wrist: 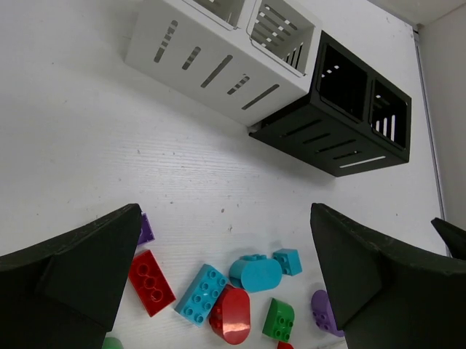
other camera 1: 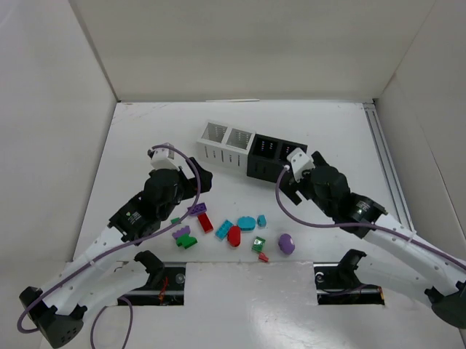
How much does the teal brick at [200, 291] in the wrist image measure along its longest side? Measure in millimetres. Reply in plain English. The estimated length of the teal brick at [200, 291] in the wrist image is 62 mm.
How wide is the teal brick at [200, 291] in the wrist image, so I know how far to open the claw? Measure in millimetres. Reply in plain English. The teal brick at [200, 291] in the wrist image has a width of 36 mm.
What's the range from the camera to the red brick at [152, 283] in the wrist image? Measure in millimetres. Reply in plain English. The estimated depth of the red brick at [152, 283] in the wrist image from the camera is 307 mm.
